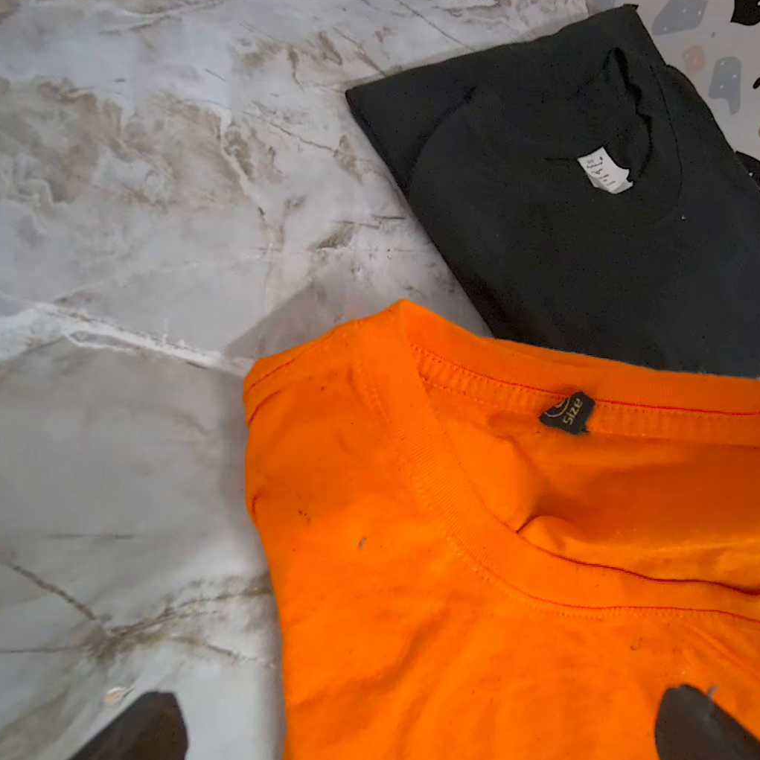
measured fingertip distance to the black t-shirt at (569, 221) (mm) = 235
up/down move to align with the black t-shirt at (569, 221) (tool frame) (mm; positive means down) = -60
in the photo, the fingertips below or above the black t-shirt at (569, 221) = below
